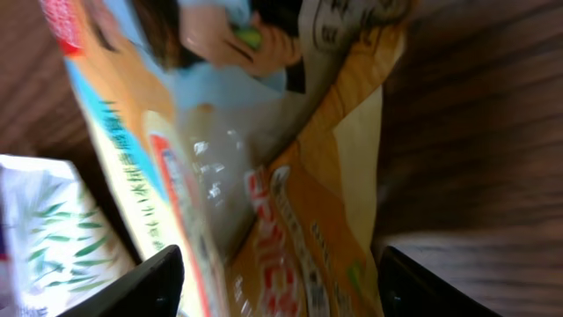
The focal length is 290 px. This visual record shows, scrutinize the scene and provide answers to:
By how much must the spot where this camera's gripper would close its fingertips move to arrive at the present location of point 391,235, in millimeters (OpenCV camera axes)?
(41, -7, 8)

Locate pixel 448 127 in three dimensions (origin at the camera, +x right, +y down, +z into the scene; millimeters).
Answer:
(50, -9, 84)

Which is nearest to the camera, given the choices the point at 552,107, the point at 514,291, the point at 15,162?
the point at 552,107

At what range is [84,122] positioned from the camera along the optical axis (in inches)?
5.48

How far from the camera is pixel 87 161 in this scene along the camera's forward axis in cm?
14.9

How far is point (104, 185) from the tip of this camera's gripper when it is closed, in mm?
110

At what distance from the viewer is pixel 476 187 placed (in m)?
0.09

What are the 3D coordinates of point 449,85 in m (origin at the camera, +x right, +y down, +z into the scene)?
(0.048, -0.020, 0.081)

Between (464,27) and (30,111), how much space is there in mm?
198

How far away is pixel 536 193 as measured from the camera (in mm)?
82

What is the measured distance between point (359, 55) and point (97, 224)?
149 mm

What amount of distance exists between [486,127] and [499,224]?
0.105ft

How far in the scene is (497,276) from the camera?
9.4cm

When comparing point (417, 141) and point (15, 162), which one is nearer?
point (417, 141)

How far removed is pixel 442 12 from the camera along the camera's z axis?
7.5cm

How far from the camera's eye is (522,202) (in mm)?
84

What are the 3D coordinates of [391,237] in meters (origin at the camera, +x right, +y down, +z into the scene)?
(0.041, 0.029, 0.103)

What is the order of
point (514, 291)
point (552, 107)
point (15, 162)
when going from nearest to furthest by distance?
point (552, 107) → point (514, 291) → point (15, 162)

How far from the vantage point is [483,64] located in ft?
0.25

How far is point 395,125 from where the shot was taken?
8.9 cm

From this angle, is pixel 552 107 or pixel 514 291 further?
pixel 514 291

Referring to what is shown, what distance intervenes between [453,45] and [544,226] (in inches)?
2.39

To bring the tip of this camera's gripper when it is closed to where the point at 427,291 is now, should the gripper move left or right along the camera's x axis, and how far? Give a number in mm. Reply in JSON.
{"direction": "right", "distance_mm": 34}

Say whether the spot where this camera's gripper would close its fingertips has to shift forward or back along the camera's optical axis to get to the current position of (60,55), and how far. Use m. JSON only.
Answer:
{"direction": "forward", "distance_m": 0.034}

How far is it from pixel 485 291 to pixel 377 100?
0.252ft

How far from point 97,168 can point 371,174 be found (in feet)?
0.45
